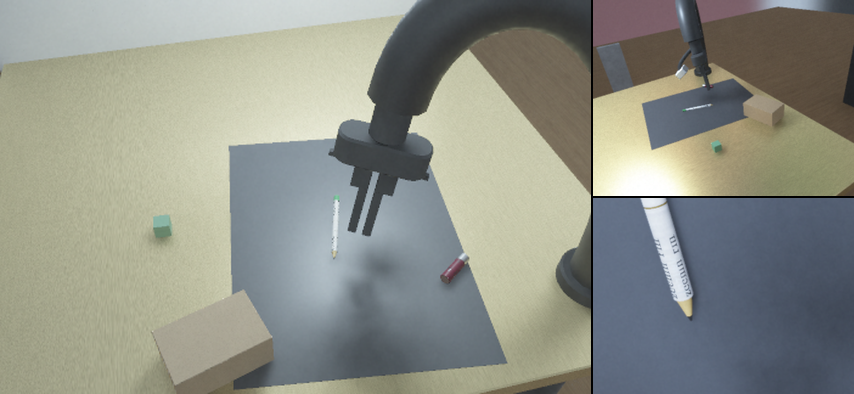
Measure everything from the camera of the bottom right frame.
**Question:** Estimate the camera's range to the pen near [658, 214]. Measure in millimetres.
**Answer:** 131 mm.

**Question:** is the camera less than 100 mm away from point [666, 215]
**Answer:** No.

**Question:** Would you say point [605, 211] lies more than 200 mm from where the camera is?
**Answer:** No.

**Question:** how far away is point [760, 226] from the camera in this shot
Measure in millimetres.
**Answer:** 135 mm.

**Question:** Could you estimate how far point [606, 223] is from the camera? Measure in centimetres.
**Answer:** 14.5 cm.

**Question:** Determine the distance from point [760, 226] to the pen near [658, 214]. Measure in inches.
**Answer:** 1.4 in.

